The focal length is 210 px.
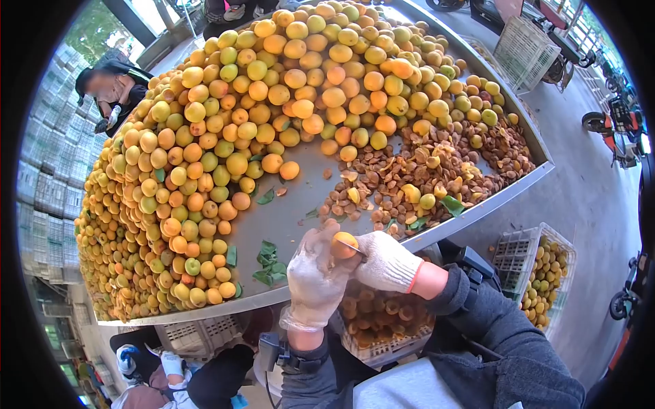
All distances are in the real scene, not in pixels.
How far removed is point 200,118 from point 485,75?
794mm

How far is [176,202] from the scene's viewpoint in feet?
1.15

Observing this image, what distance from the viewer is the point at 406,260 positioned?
10.30 inches

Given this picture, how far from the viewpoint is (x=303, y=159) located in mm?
475

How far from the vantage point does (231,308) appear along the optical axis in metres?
0.36

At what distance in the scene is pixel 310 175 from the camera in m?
0.46

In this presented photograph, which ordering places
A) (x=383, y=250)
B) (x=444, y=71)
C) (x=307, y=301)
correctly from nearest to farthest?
(x=307, y=301)
(x=383, y=250)
(x=444, y=71)

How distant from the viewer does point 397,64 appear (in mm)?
356

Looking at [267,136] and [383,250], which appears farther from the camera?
[267,136]

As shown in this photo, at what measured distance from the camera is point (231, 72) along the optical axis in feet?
1.07

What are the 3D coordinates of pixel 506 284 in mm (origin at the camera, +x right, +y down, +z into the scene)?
(644, 298, 564)

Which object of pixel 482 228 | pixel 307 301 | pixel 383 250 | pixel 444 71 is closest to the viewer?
pixel 307 301

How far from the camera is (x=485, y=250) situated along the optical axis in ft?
2.49

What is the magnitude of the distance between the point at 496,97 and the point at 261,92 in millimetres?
640

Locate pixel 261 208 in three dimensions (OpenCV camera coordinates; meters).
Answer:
(-0.174, 0.005, 0.459)

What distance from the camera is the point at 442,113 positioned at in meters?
0.40

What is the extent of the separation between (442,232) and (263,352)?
366 mm

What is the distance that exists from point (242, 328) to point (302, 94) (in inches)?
38.16

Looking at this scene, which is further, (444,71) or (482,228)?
(482,228)

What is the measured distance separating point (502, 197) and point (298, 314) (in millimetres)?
450

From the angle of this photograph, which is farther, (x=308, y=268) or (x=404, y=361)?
(x=404, y=361)

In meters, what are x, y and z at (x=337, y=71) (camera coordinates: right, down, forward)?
(0.001, -0.276, 0.364)

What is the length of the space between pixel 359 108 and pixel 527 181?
451 millimetres
